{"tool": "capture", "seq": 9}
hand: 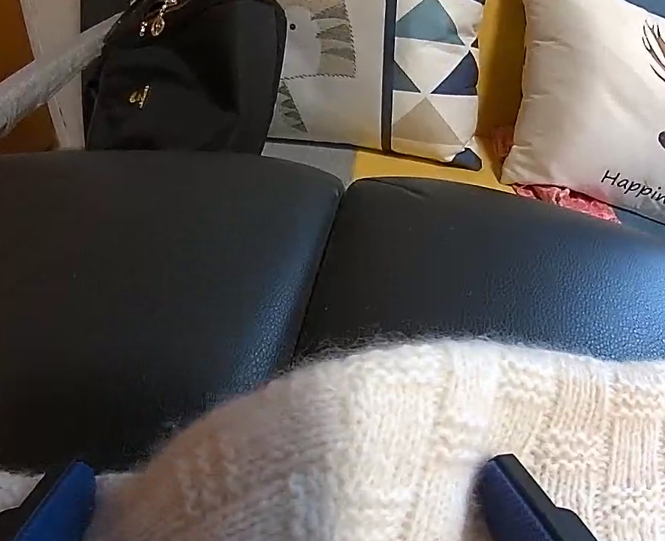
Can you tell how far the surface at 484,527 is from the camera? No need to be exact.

4 inches

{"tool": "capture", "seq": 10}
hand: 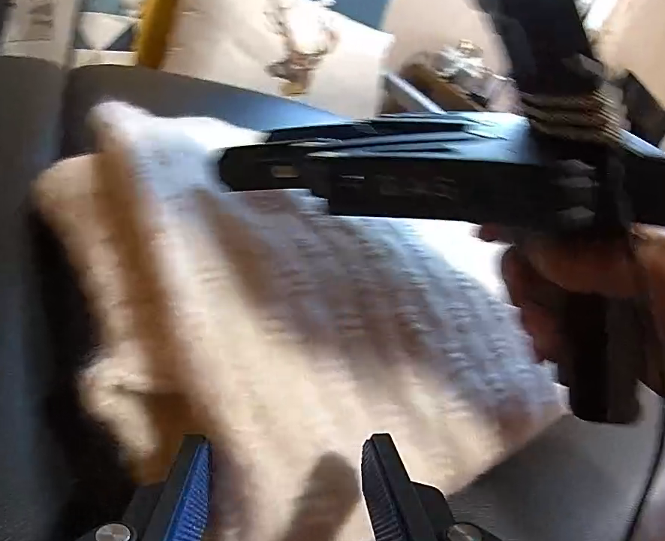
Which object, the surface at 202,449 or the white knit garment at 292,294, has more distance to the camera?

the white knit garment at 292,294

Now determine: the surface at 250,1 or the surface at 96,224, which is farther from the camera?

the surface at 250,1

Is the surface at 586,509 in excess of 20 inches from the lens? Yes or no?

no

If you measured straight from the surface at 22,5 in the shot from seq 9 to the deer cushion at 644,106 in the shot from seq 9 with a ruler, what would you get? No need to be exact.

55 inches

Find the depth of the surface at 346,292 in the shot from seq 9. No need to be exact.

7 inches

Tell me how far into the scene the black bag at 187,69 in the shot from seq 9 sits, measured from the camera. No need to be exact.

19 inches

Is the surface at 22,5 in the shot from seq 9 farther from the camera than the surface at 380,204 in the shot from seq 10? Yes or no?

yes

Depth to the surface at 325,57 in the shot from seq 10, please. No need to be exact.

36 inches

